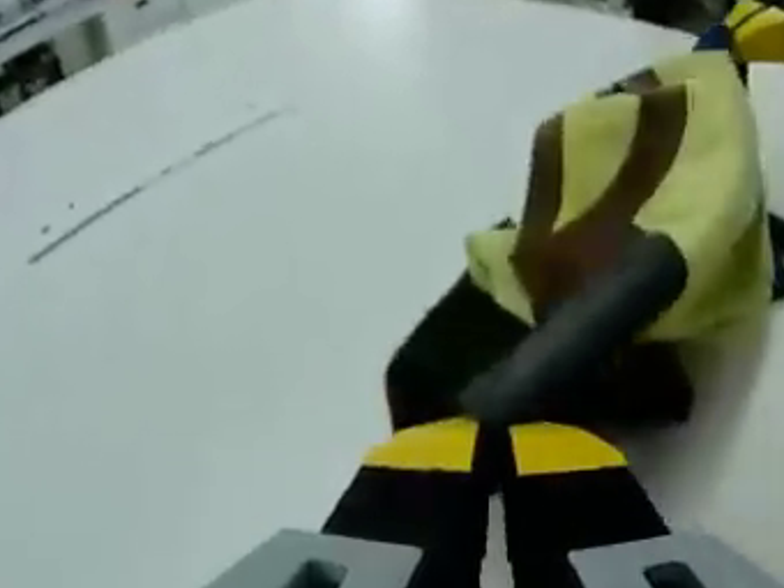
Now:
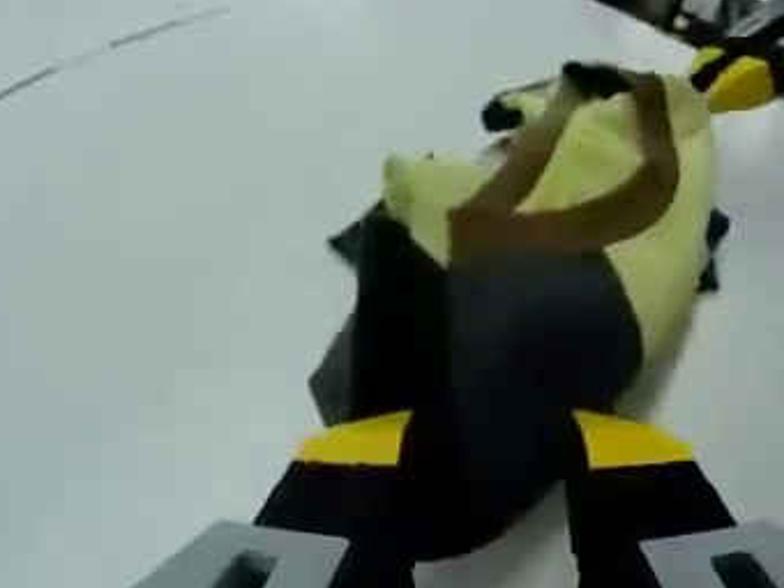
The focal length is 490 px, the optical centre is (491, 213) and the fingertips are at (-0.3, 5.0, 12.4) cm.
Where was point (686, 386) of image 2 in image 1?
[767, 399]
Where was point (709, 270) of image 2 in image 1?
[781, 277]
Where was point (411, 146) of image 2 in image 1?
[484, 221]
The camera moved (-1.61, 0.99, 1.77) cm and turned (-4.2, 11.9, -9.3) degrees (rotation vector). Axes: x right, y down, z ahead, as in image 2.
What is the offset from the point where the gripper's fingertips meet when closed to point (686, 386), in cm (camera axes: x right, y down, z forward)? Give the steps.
Match in image 1: (767, 399)
Lens distortion: too large to triangulate
Depth ≈ 19.5 cm
Right of the camera ≈ 8.6 cm
Down from the camera ≈ 7.6 cm
Offset = (right, down, depth) - fingertips = (8.6, 7.6, 19.5) - (-0.3, 5.0, 12.4) = (8.9, 2.6, 7.1) cm
Between the fingers? no
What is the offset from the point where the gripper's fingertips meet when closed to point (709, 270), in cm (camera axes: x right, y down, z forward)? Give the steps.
Match in image 1: (781, 277)
Lens distortion: too large to triangulate
Depth ≈ 24.8 cm
Right of the camera ≈ 11.9 cm
Down from the camera ≈ 3.1 cm
Offset = (right, down, depth) - fingertips = (11.9, 3.1, 24.8) - (-0.3, 5.0, 12.4) = (12.2, -1.9, 12.4) cm
Between the fingers? no
